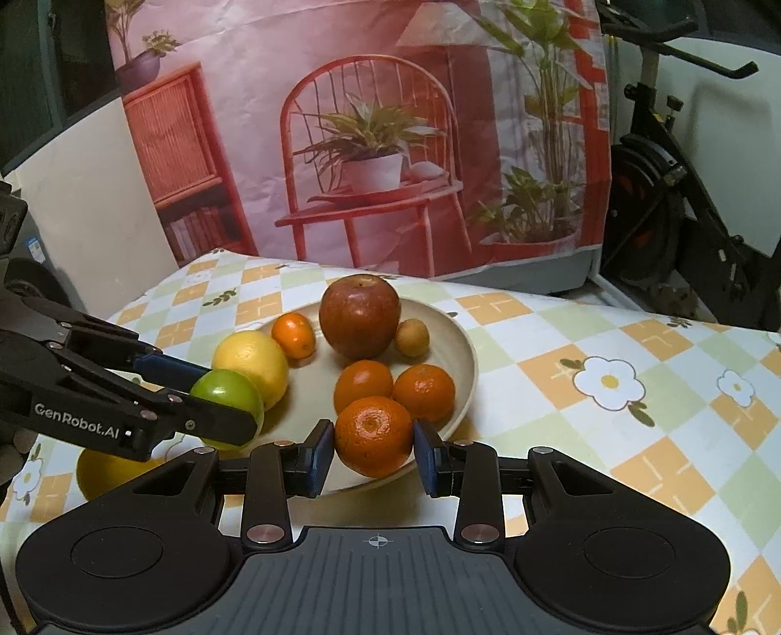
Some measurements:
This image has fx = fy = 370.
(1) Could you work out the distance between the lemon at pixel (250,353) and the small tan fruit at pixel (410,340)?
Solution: 113 millimetres
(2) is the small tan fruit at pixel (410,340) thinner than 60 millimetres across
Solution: yes
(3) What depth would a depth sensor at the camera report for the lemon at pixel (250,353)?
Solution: 232 millimetres
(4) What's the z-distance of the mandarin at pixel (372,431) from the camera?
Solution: 133 millimetres
